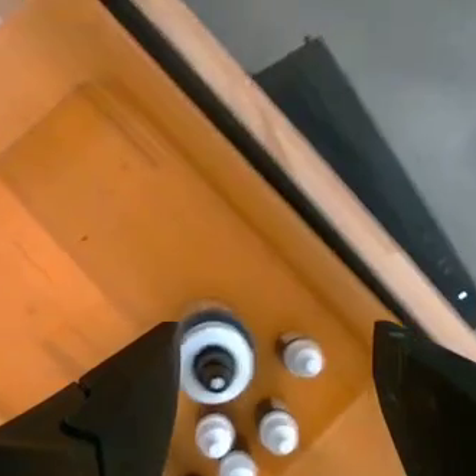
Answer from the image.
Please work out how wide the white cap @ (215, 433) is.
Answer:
About 0.019 m.
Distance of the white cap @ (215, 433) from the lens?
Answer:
0.220 m or so.
